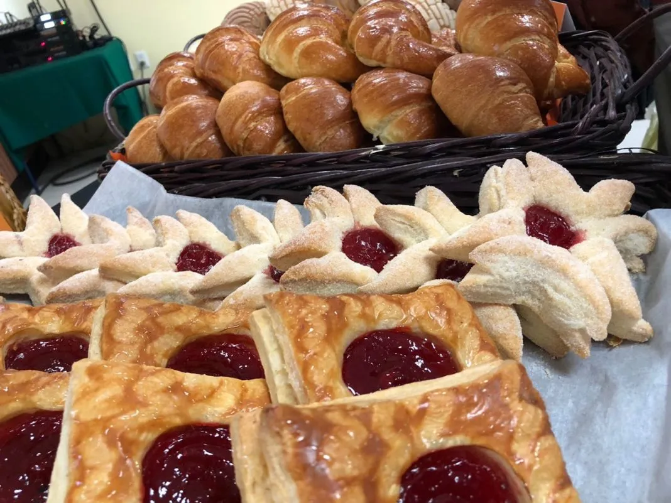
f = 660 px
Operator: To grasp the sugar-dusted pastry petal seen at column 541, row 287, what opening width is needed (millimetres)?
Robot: 30 mm, roughly.
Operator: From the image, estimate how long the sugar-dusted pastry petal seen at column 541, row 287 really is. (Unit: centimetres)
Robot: close to 6.7 cm
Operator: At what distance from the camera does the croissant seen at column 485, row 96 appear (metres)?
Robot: The depth is 0.389 m.
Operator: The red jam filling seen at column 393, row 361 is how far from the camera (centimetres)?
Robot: Roughly 27.8 cm from the viewpoint.
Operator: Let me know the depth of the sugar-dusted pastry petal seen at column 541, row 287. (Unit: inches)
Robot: Somewhere near 11.5 in.
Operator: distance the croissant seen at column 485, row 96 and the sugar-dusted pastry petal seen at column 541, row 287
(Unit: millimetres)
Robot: 144 mm or so.
